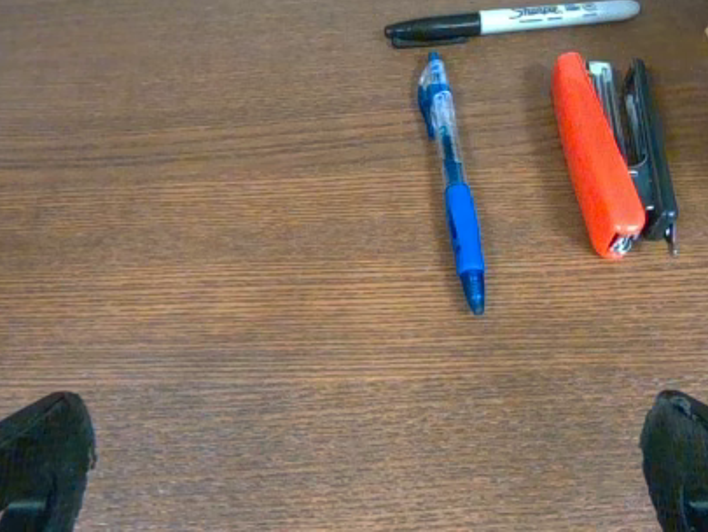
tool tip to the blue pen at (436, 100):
200 millimeters
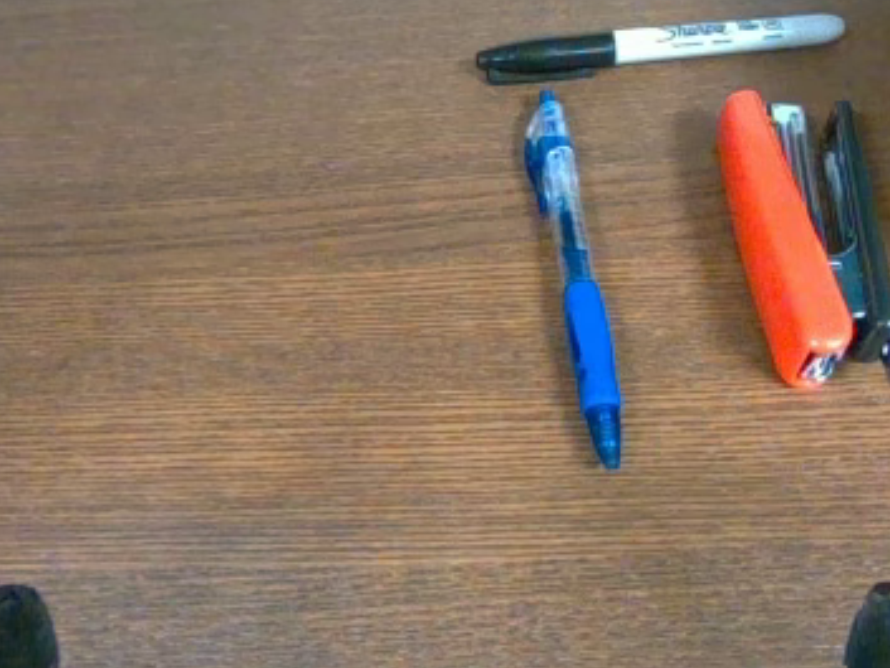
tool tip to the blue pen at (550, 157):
200 millimeters
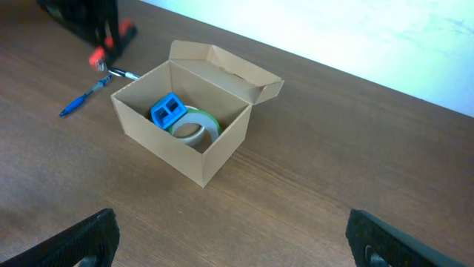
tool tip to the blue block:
331 millimeters
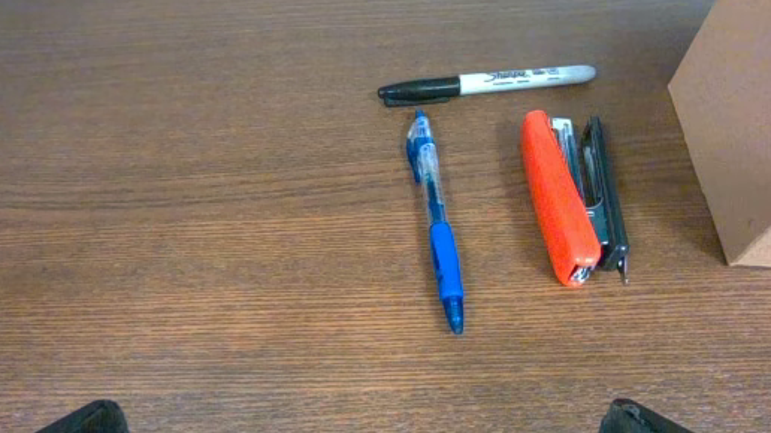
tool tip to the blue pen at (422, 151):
200 millimeters
